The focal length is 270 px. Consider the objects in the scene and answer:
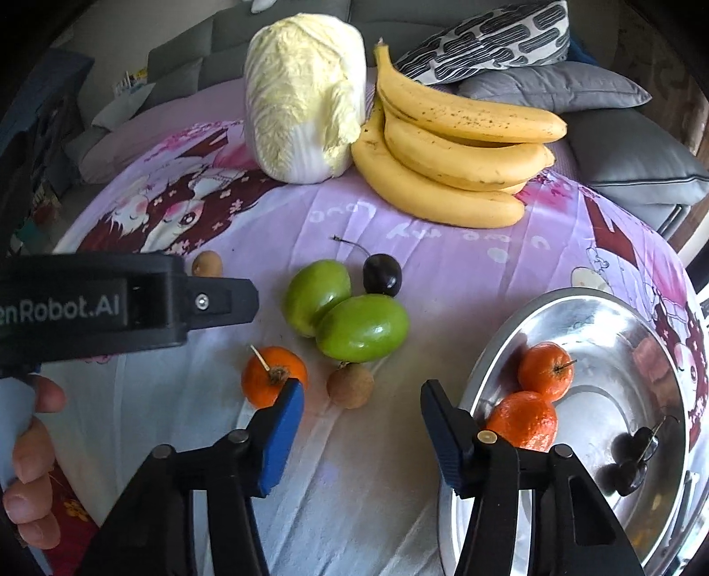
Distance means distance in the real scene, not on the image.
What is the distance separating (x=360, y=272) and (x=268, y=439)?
0.450ft

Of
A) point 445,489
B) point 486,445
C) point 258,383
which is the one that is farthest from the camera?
point 258,383

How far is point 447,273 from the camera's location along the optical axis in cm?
18.8

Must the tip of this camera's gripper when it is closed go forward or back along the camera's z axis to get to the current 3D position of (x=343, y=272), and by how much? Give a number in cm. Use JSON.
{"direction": "forward", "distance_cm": 3.7}

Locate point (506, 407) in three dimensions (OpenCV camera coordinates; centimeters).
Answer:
(7.4, 4.8, 11.8)

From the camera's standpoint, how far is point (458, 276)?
18.5cm

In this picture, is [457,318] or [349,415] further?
[457,318]

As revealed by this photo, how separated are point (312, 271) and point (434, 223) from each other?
0.122 metres

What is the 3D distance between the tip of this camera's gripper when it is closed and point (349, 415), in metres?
0.026

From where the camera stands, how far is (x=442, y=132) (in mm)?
182

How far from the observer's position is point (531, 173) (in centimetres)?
18.2

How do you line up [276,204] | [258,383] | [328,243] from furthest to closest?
1. [276,204]
2. [328,243]
3. [258,383]

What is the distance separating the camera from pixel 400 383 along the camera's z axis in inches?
5.95

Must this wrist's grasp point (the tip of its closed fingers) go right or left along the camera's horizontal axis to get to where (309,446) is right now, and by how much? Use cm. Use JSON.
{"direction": "left", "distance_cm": 2.8}

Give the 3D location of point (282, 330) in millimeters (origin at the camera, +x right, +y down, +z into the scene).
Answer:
(-50, 12, 170)

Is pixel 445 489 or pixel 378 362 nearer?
pixel 445 489

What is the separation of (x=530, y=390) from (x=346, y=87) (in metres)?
0.232

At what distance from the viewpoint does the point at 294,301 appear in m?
0.152

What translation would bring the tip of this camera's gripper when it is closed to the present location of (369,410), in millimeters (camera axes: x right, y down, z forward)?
(4, 18, 15)

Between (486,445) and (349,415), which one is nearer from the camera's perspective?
(486,445)

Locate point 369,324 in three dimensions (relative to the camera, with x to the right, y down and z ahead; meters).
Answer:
(0.005, 0.006, 0.135)

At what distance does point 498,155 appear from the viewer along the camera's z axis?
17.7cm

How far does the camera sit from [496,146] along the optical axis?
0.606 ft

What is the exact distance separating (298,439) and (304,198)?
0.663 ft

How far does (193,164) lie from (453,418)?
0.418 metres

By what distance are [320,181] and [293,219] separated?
0.059 meters

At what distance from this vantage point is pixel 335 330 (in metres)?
0.133
